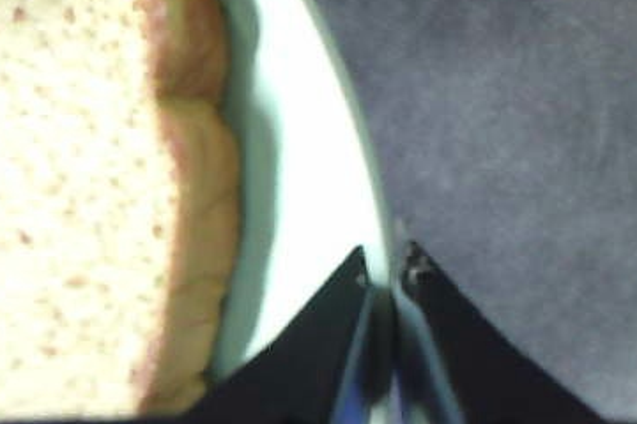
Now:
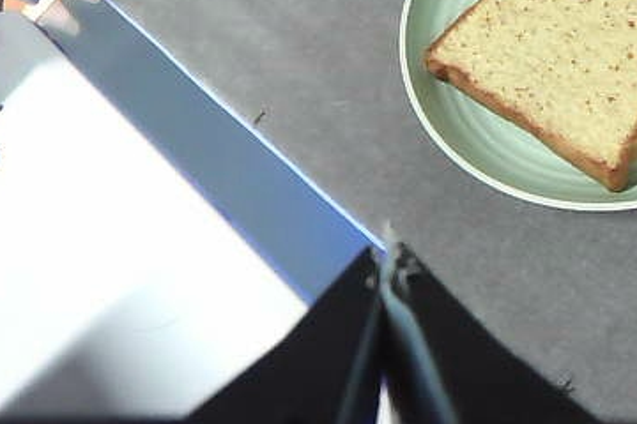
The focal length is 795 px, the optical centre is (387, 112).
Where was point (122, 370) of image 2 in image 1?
out of view
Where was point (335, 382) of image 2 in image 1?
on the gripper
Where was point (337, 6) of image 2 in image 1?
out of view
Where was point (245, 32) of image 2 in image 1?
hidden
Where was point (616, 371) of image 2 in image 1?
out of view
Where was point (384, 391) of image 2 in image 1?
on the gripper
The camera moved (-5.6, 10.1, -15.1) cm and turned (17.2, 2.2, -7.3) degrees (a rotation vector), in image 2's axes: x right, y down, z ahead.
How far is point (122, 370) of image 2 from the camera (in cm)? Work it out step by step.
Same point in image 1: out of view, so can't triangulate
Depth by eye ~ 41.8 cm
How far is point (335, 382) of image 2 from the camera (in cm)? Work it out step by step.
Same point in image 1: it moves with the camera, so can't triangulate
Depth by eye ~ 8.6 cm
